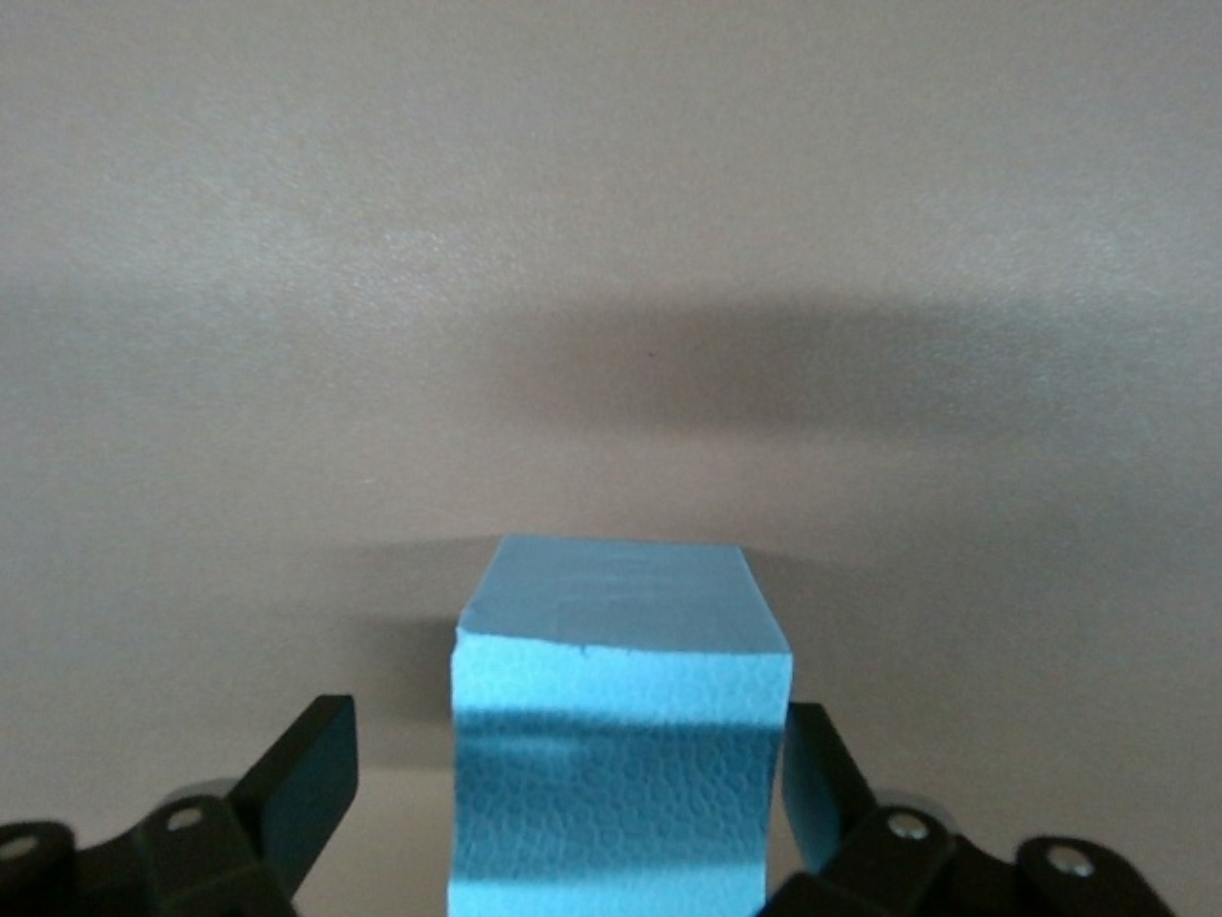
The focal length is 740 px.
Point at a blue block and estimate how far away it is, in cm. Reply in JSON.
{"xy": [625, 667], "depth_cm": 12.5}
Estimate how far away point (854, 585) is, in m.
0.186
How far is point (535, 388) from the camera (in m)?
0.175
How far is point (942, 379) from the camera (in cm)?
17.6
